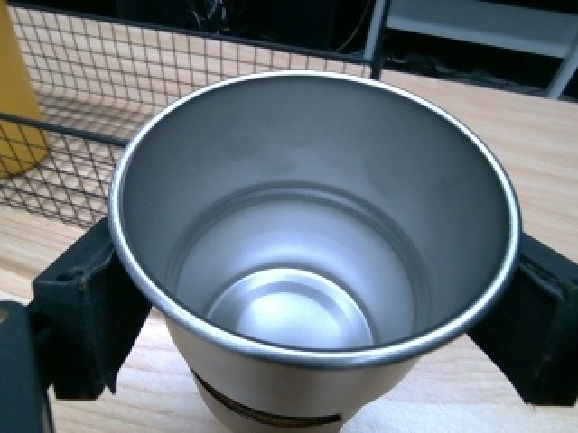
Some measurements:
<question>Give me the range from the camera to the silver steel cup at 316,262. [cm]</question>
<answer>Roughly 13.1 cm.</answer>
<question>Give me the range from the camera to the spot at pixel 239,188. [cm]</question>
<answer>Roughly 10.8 cm.</answer>
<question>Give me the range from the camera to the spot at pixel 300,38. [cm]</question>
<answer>Roughly 168.3 cm.</answer>
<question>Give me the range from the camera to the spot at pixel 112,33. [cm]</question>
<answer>Roughly 45.5 cm.</answer>
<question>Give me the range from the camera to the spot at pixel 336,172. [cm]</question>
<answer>Roughly 11.0 cm.</answer>
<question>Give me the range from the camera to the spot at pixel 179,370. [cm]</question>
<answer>Roughly 18.2 cm.</answer>
